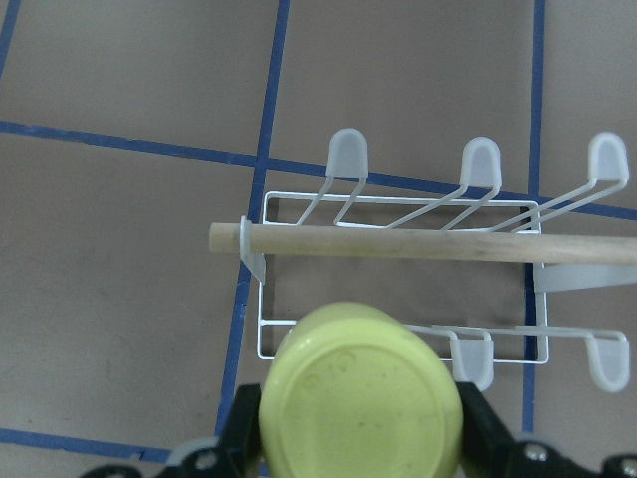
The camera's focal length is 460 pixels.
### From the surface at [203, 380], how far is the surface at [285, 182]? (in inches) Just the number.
6.8

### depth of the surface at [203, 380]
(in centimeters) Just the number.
35.7

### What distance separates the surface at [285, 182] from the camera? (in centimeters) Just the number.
39.0

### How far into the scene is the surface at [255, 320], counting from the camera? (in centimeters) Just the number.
36.7

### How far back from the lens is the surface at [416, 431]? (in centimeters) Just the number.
13.3

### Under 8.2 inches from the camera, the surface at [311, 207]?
no

